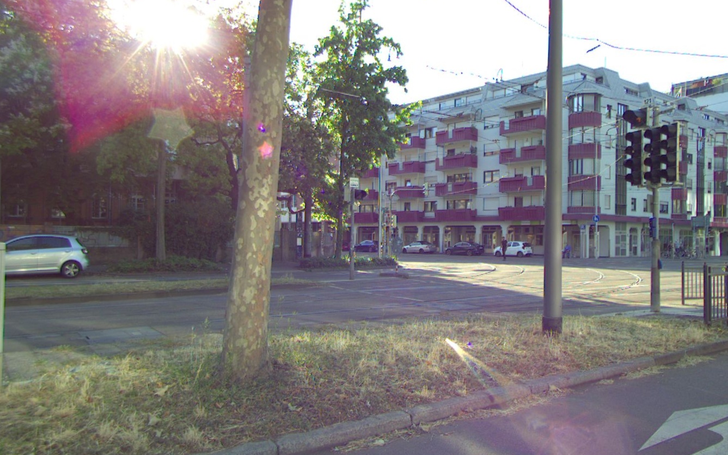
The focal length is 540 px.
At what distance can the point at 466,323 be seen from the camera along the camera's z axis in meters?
7.71

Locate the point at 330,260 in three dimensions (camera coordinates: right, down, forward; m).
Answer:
(-1.66, 1.57, 26.67)

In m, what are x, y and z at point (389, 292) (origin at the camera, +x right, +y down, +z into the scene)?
(0.67, 1.65, 14.06)

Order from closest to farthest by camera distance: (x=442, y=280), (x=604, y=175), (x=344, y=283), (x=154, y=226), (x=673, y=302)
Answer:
(x=673, y=302), (x=344, y=283), (x=442, y=280), (x=154, y=226), (x=604, y=175)

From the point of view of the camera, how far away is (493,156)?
56.1 meters

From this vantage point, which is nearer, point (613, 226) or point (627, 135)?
point (627, 135)

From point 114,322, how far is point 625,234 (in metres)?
53.9

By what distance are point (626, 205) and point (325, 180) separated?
119 feet

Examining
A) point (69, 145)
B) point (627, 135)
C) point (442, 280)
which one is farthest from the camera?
point (69, 145)

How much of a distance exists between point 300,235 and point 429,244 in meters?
27.9

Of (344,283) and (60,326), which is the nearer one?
(60,326)

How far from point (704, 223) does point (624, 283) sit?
150 feet

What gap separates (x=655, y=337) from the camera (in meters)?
7.02

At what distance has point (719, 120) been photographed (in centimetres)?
7219

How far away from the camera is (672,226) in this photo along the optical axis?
59616 mm

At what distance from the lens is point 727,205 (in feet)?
225

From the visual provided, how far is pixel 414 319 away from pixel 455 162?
5079 cm

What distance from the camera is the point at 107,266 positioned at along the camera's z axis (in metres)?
21.5

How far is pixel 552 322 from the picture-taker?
710cm

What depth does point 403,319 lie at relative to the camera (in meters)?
8.74

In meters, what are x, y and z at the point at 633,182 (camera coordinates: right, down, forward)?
(5.46, -0.87, 10.91)

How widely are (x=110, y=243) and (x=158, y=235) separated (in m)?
4.49
